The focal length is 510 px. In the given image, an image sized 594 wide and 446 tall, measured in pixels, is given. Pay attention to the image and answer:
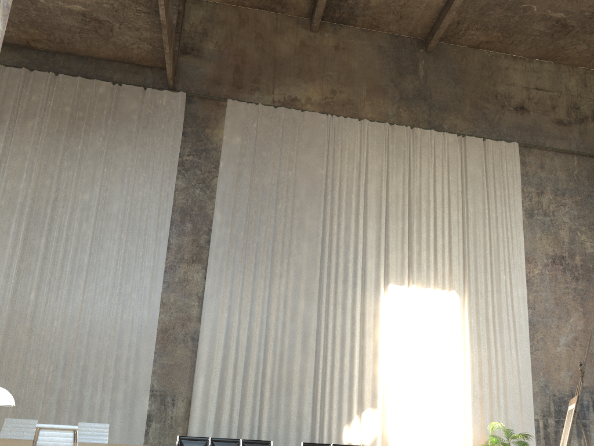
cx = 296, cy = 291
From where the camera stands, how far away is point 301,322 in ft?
37.3

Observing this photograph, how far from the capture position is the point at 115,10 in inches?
422

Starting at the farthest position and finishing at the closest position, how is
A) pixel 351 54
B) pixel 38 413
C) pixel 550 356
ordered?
pixel 351 54 > pixel 550 356 > pixel 38 413

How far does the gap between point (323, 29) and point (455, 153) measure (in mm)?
4782

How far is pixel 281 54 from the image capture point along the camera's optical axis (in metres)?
13.1

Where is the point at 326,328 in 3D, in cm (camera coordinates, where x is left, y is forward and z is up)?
(-67, 1140, -83)

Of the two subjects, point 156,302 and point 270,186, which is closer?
point 156,302

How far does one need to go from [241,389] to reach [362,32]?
32.6ft

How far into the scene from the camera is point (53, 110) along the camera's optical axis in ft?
38.0

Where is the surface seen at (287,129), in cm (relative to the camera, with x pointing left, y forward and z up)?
(23, 1241, 396)

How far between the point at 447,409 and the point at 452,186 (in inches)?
216

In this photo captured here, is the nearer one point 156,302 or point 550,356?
point 156,302

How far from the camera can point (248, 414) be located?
422 inches

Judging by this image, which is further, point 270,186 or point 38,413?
point 270,186

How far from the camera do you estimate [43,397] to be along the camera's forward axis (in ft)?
33.3

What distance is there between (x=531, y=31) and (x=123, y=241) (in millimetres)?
11776

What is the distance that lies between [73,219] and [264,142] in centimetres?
469

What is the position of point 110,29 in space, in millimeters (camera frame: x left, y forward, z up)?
(4123, 11269, 5800)

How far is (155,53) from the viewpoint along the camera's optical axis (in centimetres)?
1193

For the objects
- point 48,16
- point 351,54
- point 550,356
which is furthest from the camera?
point 351,54

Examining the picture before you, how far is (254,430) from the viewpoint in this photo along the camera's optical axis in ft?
34.9

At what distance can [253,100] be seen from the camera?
41.6 feet

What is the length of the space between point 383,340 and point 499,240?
402 centimetres
